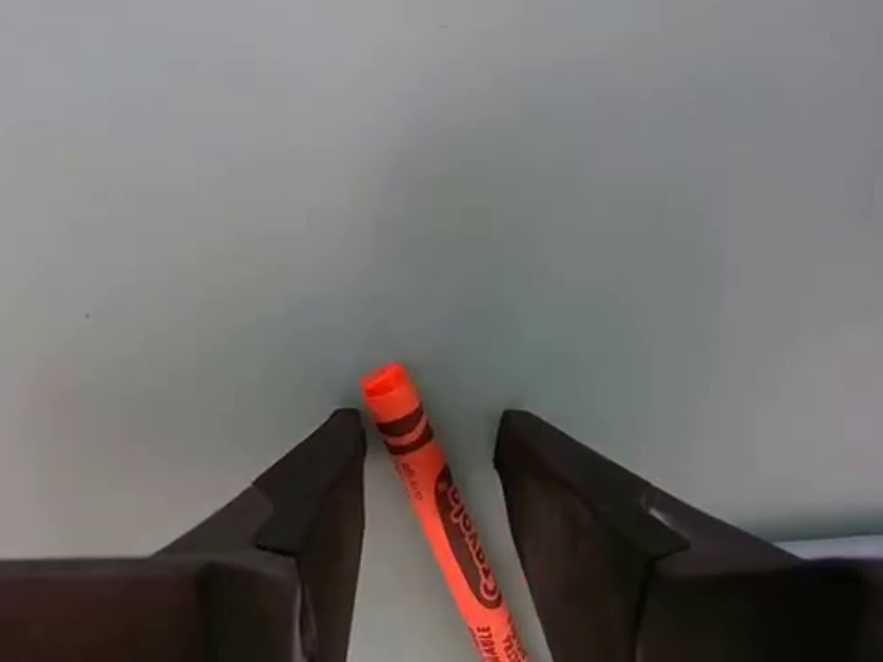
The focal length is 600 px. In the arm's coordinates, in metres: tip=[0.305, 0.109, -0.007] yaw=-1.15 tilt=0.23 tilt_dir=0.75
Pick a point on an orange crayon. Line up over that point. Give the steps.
Orange crayon: pixel (392, 396)
Going straight down, the gripper lands at: (433, 440)
Error right in the picture ≈ -0.007 m
Error up in the picture ≈ 0.012 m
Picture right, in the arm's axes = (cos(yaw), sin(yaw)) = (cos(-1.15), sin(-1.15)) = (0.408, -0.913)
Picture up, in the arm's axes = (-sin(yaw), cos(yaw)) = (0.913, 0.408)
Move = error right * picture right + error up * picture up = -0.007 * (0.408, -0.913) + 0.012 * (0.913, 0.408) = (0.008, 0.011) m
Target = tip + move = (0.305, 0.109) + (0.008, 0.011) = (0.313, 0.120) m
Length of the move = sqrt(0.008^2 + 0.011^2) = 0.014 m
Lined up already (within 0.02 m)? 0.014 < 0.02, so yes
